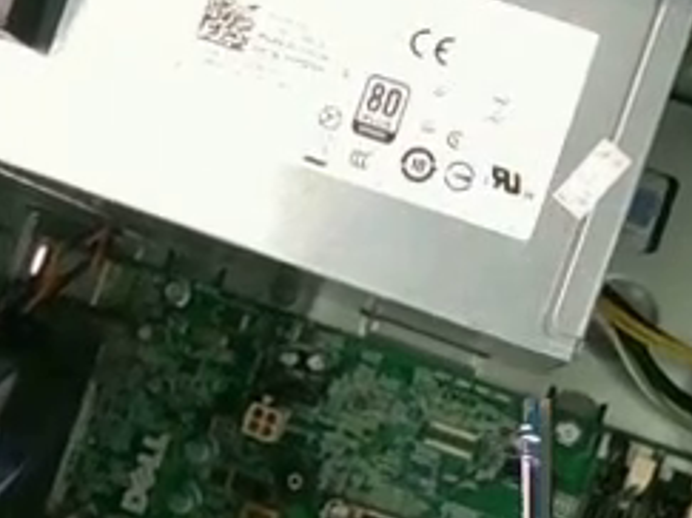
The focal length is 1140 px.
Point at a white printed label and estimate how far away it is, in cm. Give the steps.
Location: (417, 89)
Edges: (194, 15), (564, 138)
Span in pixels = sqrt((564 - 194)**2 + (138 - 15)**2) = 390 px
Actual span ~ 7.6 cm
Distance from the camera = focal length * actual span / span in pixels = 1140 * 7.6 / 390 = 22.2 cm
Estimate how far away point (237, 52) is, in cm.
21.9
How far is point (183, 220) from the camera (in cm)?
21.9
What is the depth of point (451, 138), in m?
0.218
